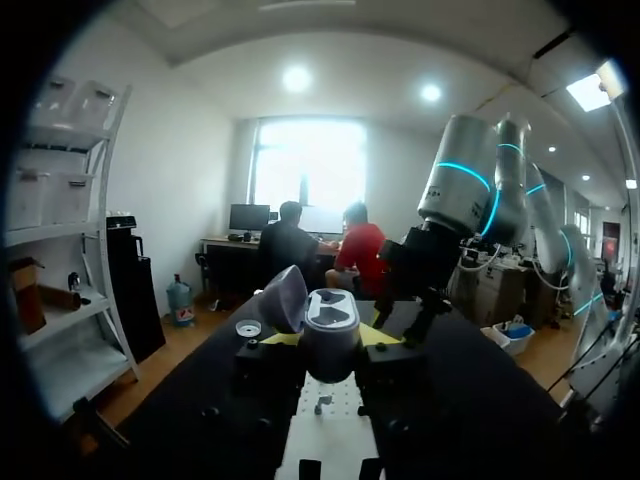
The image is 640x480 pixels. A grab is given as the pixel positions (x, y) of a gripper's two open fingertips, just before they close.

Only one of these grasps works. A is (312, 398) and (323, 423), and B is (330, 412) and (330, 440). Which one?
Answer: A

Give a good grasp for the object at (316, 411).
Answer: [[301, 412], [344, 403]]

